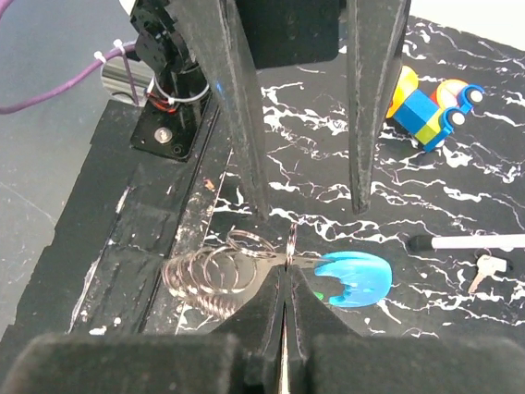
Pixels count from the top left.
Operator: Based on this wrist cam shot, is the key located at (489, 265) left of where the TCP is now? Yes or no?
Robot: no
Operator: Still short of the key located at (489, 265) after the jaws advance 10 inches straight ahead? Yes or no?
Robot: no
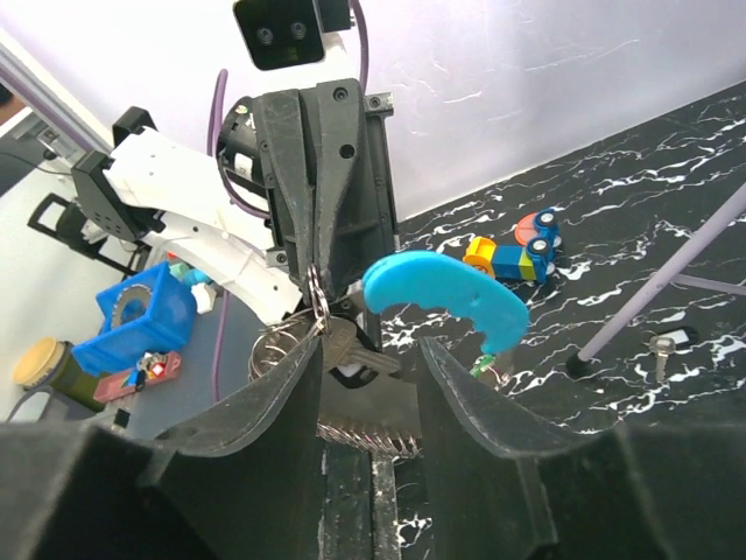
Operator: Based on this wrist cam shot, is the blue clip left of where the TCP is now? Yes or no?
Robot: no
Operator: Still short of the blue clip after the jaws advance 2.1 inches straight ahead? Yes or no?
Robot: no
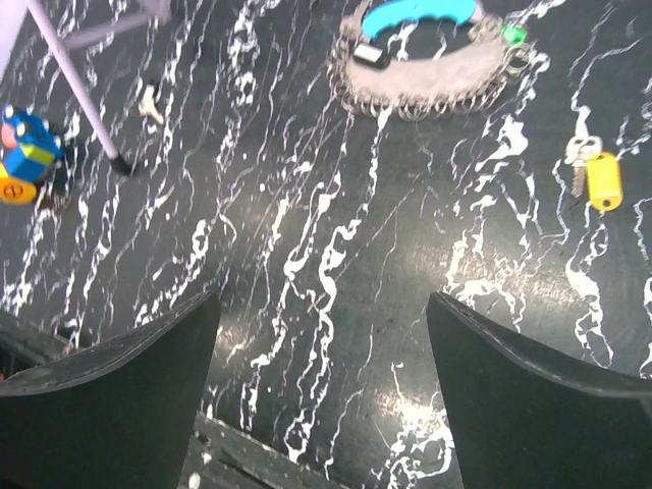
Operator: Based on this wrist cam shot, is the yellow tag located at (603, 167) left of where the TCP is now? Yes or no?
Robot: no
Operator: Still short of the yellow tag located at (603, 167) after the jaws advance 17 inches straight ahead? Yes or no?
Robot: no
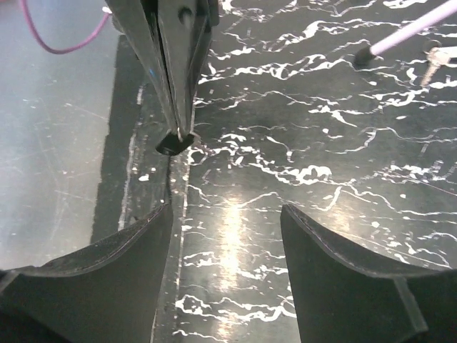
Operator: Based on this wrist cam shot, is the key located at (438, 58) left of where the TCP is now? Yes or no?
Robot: no
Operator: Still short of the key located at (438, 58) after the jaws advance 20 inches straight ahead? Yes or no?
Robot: no
